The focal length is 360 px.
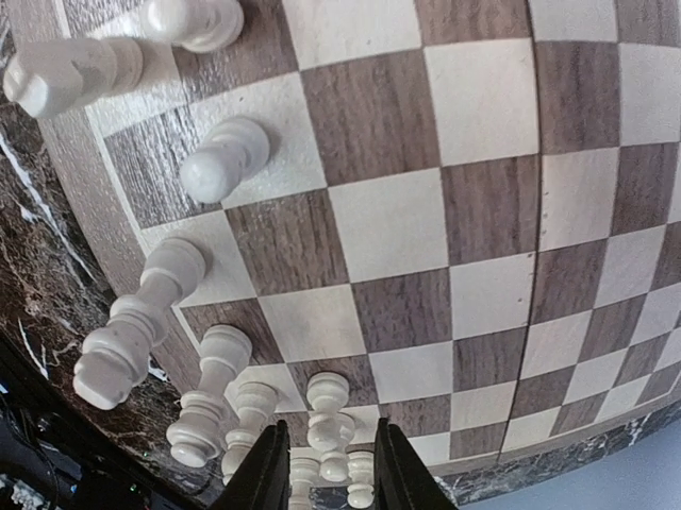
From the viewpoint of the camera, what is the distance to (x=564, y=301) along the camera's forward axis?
109 millimetres

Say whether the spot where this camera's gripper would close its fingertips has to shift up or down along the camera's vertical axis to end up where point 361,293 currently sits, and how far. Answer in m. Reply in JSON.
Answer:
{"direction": "up", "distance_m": 0.040}

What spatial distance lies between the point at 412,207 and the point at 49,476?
0.414 m

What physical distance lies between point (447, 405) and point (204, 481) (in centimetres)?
22.2

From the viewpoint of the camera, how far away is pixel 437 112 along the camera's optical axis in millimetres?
82

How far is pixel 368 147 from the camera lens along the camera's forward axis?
87 mm

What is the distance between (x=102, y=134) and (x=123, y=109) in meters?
0.011

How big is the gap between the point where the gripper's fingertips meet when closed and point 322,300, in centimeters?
4.3

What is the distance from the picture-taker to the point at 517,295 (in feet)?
0.356

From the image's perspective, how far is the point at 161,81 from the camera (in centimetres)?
8.0

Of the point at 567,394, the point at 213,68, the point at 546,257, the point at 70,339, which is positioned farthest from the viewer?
the point at 70,339

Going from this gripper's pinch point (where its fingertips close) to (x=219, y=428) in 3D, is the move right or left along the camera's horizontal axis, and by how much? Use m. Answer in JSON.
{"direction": "left", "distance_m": 0.032}

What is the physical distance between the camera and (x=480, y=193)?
0.301 feet

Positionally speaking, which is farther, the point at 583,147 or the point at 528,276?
the point at 528,276

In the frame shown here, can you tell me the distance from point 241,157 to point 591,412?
20.2 centimetres

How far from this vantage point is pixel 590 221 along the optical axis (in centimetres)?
9.4

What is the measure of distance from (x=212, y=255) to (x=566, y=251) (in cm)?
11.1

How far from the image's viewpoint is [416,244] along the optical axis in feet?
0.330

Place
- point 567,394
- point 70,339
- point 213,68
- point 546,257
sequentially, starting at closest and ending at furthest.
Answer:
point 213,68 < point 546,257 < point 567,394 < point 70,339

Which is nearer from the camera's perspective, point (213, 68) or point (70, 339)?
point (213, 68)

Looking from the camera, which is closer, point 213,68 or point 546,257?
point 213,68

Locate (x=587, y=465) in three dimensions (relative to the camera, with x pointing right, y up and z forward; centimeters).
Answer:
(23.4, -19.1, 23.6)

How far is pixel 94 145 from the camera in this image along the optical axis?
0.089 meters

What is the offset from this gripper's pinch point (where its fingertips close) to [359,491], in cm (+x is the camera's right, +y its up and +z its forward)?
(1.3, -5.5, 4.8)

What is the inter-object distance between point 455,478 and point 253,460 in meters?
0.226

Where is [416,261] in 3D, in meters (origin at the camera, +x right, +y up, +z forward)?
(0.025, -0.002, 0.103)

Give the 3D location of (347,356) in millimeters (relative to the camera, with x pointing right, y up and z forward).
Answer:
(6, -35, 125)
